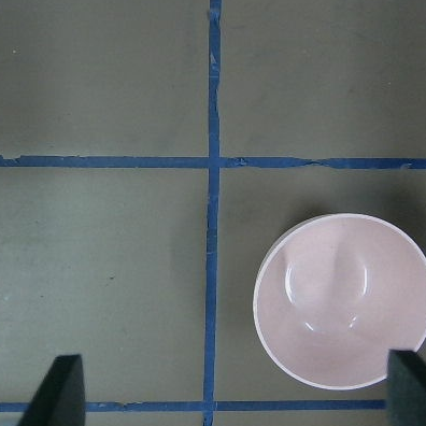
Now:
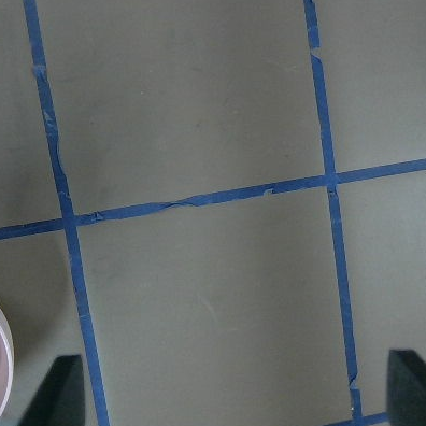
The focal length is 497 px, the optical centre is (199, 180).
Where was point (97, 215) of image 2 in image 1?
[240, 160]
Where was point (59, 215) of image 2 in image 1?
[206, 154]
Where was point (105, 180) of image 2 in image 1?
[255, 128]
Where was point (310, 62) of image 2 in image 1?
out of view
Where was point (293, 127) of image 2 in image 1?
out of view
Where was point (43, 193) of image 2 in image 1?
[195, 131]
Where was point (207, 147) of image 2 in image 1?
[355, 113]
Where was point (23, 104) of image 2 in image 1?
[192, 44]
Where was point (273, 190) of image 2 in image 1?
[410, 166]
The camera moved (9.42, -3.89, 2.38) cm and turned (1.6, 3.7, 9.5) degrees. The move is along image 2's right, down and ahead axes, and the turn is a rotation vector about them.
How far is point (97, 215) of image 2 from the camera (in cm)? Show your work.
In image 1: (240, 160)
Lens distortion: small
With the camera's turn undone = (240, 160) rotated by (-1.6, -3.7, -9.5) degrees = (205, 170)
Parallax in x = 205 - 97 = 108 px
Pixels from centre = 205 - 199 = 6 px
Depth = (focal length * move right - pixels from centre * move ahead) / parallax = (497 * 9.42 - 6 * 2.38) / 108 = (4681.74 - 14.28) / 108 = 4667.46 / 108 = 43.2 cm
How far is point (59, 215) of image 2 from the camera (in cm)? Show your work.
In image 1: (206, 154)
Lens distortion: small
With the camera's turn undone = (206, 154) rotated by (-1.6, -3.7, -9.5) degrees = (171, 170)
Parallax in x = 171 - 59 = 112 px
Pixels from centre = 171 - 199 = -28 px
Depth = (focal length * move right - pixels from centre * move ahead) / parallax = (497 * 9.42 - (-28) * 2.38) / 112 = (4681.74 - (-66.64)) / 112 = 4748.38 / 112 = 42.4 cm
